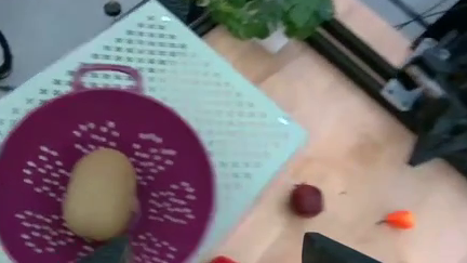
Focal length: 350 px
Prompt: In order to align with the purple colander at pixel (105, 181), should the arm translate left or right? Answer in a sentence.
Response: To bring the tool in line with the purple colander at pixel (105, 181), nudge it left.

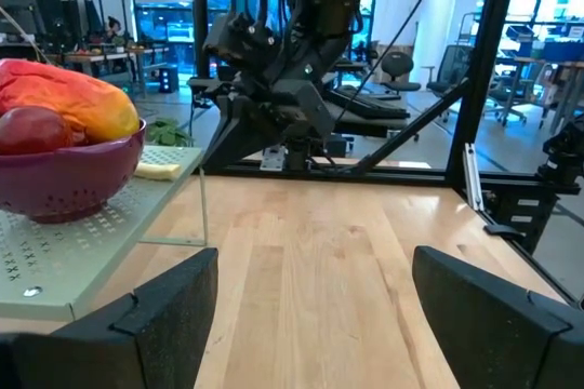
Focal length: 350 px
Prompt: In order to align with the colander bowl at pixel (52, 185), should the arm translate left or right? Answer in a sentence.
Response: To bring the tool in line with the colander bowl at pixel (52, 185), nudge it left.

